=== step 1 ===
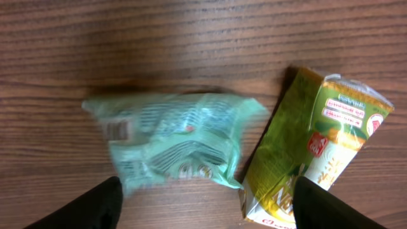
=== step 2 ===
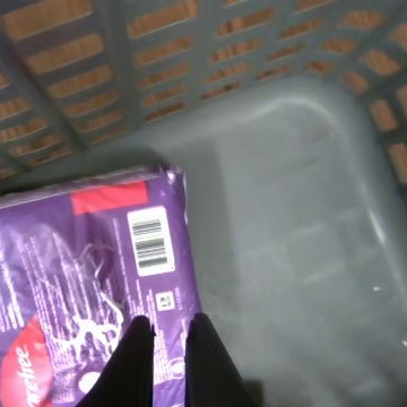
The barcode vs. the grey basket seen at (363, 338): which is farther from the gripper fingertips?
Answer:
the grey basket
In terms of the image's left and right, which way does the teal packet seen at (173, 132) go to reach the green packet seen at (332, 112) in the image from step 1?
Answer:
right
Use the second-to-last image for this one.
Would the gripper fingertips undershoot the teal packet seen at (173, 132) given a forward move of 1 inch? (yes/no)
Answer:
yes
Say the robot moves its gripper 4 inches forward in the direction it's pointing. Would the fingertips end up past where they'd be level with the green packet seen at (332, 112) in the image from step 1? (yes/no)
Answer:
yes
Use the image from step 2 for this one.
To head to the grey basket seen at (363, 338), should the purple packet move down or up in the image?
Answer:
down
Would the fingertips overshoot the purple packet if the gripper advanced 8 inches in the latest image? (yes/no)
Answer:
yes
